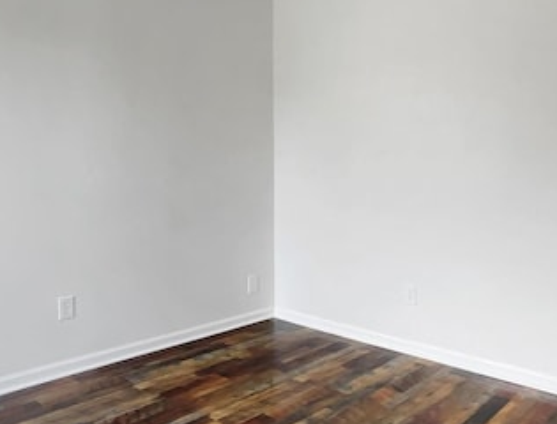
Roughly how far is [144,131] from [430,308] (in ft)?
6.69

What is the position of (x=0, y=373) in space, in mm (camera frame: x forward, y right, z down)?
(3004, -1369, 777)

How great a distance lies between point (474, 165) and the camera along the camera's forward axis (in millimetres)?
2849

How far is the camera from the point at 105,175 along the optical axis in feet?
10.6

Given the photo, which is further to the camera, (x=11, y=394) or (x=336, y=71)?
(x=336, y=71)

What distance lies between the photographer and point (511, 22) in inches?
102

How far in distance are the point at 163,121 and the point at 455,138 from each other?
1.82 m

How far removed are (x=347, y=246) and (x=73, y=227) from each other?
1.68 meters

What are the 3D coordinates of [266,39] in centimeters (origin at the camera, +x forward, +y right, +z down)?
(393, -9, -133)

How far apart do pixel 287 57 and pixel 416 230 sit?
1650 mm

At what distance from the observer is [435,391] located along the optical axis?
2.80m

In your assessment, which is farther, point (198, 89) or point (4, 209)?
point (198, 89)

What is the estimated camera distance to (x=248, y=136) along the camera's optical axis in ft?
12.8

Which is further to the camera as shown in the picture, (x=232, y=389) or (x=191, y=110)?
(x=191, y=110)

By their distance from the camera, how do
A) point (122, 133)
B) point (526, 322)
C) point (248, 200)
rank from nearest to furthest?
1. point (526, 322)
2. point (122, 133)
3. point (248, 200)

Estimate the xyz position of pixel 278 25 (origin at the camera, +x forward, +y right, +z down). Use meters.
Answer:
(3.93, 0.00, -1.44)

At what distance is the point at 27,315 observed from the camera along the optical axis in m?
3.05

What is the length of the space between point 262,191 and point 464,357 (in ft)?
5.98

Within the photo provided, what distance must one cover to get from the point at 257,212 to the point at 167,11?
5.14 ft

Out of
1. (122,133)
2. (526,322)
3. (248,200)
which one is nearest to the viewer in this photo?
(526,322)

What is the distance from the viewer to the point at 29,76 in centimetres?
288

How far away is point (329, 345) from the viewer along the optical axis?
11.7ft

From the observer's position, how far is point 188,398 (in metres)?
2.88
